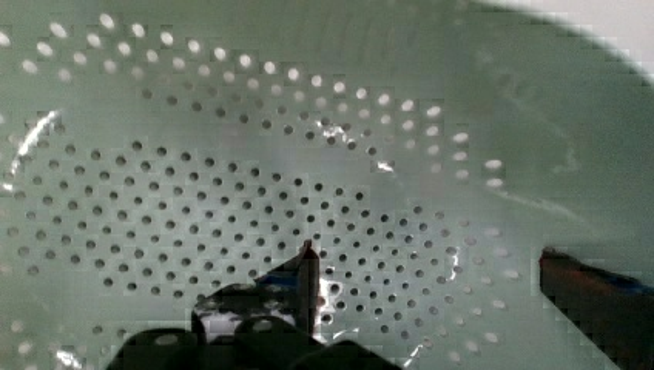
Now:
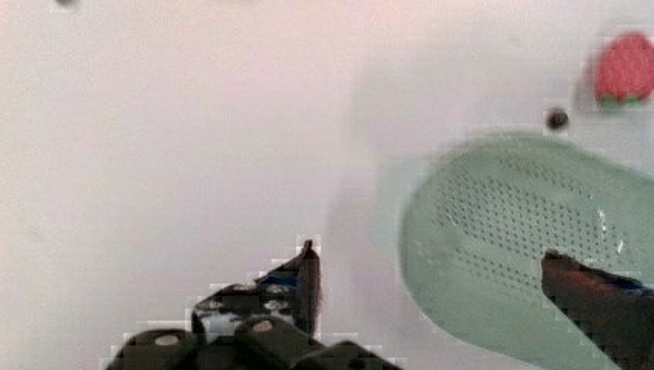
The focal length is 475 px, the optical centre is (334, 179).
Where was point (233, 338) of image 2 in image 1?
on the gripper
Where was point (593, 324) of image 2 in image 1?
on the gripper
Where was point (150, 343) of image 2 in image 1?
on the gripper
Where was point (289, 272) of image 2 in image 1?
on the gripper
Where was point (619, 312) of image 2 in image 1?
on the gripper
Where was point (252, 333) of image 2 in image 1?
on the gripper
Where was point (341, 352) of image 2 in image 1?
on the gripper
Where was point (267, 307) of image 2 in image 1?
on the gripper
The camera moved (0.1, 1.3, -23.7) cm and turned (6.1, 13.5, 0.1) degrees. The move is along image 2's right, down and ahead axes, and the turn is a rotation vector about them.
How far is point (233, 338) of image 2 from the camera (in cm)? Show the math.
Same point in image 1: it moves with the camera, so can't triangulate
Depth by eye ≈ 10.4 cm
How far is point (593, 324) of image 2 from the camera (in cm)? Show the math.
Same point in image 1: it moves with the camera, so can't triangulate
Depth by eye ≈ 14.0 cm
